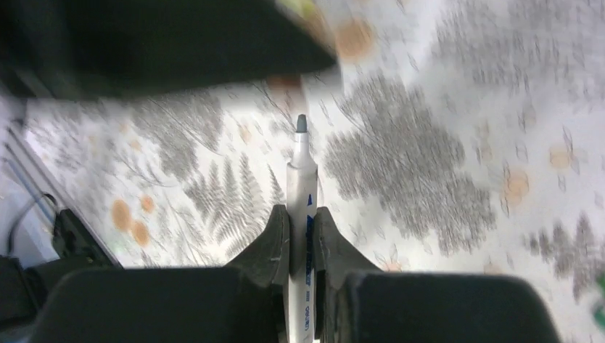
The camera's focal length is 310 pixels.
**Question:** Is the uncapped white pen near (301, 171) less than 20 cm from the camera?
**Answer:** yep

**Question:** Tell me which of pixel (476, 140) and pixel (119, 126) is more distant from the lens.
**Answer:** pixel (119, 126)

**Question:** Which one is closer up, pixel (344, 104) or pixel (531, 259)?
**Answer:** pixel (531, 259)

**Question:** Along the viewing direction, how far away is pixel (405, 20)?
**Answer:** 20 cm

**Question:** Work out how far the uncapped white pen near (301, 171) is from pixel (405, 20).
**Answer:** 14 cm

